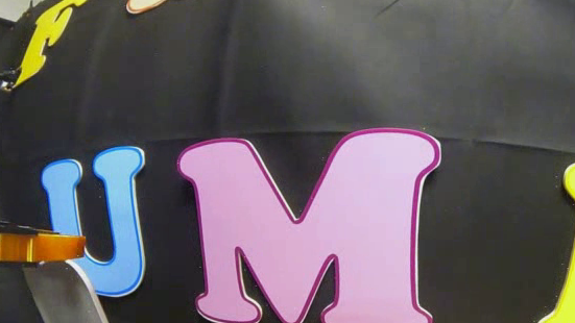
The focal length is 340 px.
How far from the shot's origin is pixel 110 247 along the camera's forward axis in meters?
0.539

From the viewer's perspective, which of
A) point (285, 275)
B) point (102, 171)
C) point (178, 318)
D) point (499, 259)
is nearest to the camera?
point (499, 259)

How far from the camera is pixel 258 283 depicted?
0.434 meters

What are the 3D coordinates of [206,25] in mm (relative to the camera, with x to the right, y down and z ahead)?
(-146, -274, 521)

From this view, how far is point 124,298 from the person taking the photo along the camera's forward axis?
0.536 m

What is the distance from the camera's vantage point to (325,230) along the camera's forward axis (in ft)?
1.328

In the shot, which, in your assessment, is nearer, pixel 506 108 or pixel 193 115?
pixel 506 108

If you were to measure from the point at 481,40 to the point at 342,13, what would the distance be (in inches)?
7.85

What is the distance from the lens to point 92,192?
1.821 ft

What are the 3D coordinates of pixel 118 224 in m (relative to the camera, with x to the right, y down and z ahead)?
(-0.304, 0.106, 0.528)

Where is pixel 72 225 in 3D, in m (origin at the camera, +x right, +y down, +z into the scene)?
(-0.449, 0.113, 0.570)

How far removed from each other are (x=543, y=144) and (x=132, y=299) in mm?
726

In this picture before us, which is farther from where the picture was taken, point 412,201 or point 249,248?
point 249,248

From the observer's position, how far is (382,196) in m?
0.385

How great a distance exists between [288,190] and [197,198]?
141mm

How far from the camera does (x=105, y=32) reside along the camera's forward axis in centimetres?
58.4

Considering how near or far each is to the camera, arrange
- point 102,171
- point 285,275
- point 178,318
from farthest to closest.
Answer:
1. point 102,171
2. point 178,318
3. point 285,275

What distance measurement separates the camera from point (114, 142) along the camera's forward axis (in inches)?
21.44

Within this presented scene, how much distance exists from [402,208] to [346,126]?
13.5cm

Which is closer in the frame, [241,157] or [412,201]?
[412,201]

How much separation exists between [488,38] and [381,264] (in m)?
0.388

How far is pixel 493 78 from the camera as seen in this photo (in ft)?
1.195

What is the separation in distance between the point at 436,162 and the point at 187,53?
0.432 metres
